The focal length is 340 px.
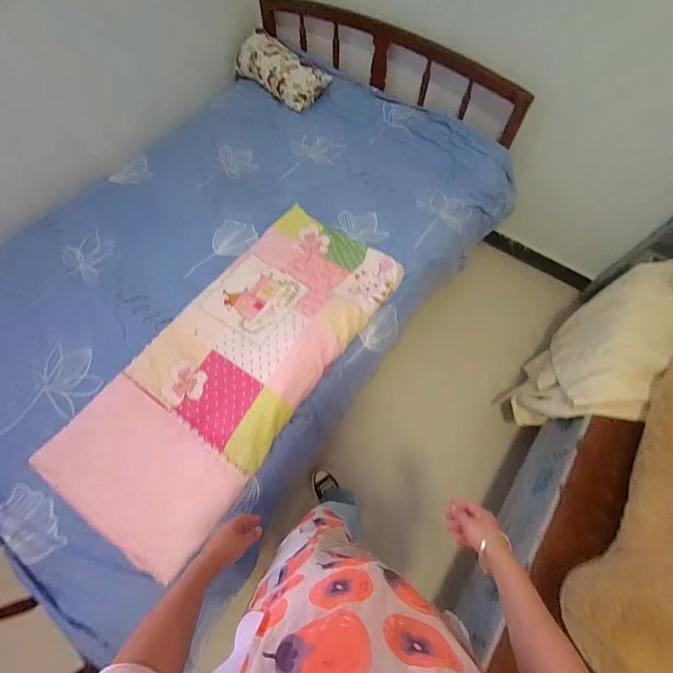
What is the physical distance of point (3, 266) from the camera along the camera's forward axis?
1.170 meters

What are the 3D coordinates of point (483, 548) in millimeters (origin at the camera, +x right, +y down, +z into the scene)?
(222, 320, 508)

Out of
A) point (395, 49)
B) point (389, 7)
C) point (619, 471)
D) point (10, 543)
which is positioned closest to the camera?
point (10, 543)

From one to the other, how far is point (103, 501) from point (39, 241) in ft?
3.113

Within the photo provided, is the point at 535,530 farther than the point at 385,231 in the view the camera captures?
No

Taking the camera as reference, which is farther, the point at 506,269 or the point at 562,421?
the point at 506,269

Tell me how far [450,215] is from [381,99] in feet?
2.139

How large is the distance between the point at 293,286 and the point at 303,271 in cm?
6.4

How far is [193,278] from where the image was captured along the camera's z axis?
1.100m

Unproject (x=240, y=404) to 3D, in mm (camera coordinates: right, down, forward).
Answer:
(-248, 176, 871)

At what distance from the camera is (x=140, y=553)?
2.455 feet

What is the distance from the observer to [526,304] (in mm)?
1631

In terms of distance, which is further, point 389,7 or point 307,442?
point 389,7

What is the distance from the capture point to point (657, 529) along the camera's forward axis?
0.722 meters

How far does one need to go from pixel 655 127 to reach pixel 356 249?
120.6cm

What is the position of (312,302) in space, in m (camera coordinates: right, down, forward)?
(-0.072, -0.102, 1.013)

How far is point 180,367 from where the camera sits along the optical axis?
92.8 cm

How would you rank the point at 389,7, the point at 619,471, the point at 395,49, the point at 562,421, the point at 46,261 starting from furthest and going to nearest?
the point at 389,7, the point at 395,49, the point at 46,261, the point at 562,421, the point at 619,471

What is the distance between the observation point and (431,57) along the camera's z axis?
1.254m

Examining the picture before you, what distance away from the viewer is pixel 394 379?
167.0 cm

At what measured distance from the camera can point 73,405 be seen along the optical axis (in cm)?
91.5

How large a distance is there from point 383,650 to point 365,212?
1191 mm

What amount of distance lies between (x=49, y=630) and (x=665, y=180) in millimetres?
2224
